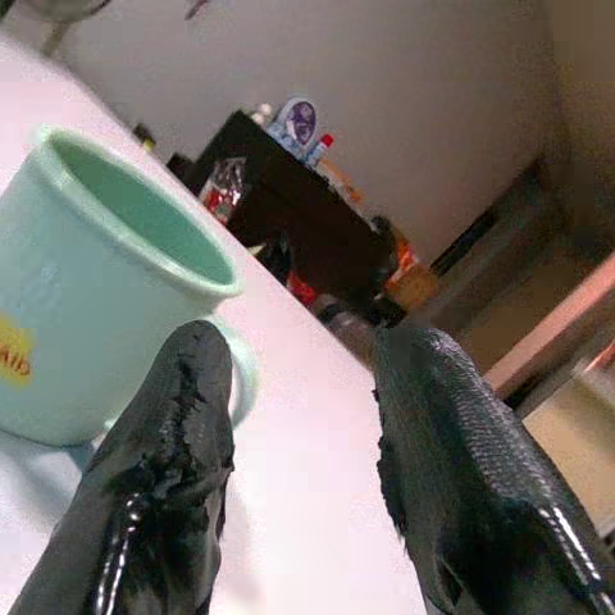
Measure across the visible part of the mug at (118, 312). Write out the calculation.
Real size ≈ 10.1 cm
Endpoints: (39, 440), (184, 207)
Size in pixels = √((184 − 39)² + (440 − 207)²) = 274 px
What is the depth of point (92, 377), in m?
0.15
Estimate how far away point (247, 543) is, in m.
0.20
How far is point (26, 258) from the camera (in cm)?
14.2
